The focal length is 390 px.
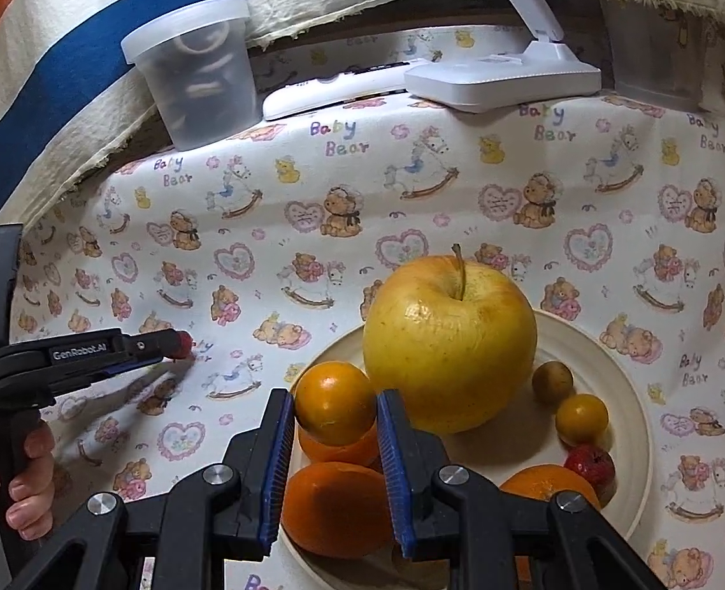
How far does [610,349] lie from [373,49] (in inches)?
12.05

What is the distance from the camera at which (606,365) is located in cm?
18.7

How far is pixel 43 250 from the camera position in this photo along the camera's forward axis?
33.6cm

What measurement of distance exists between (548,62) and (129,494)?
1.276 ft

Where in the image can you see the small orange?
(336, 402)

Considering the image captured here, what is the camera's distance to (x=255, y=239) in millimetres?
285

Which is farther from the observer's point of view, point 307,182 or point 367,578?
point 307,182

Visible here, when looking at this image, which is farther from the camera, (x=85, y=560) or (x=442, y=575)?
(x=442, y=575)

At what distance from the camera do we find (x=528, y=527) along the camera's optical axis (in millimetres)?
64

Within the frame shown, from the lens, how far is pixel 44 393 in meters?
0.145

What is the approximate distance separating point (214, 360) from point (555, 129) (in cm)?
29.0

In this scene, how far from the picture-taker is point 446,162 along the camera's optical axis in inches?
9.04

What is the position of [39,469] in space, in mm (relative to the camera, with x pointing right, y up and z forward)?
(-173, -96, 142)

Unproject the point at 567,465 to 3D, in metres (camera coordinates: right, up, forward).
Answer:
(0.096, -0.078, 0.150)

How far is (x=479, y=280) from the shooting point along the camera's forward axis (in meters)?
0.187

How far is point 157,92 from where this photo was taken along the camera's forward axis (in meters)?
0.240

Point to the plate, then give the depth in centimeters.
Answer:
[629,443], 15.3 centimeters

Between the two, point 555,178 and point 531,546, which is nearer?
point 531,546

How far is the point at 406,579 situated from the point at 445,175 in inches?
8.73
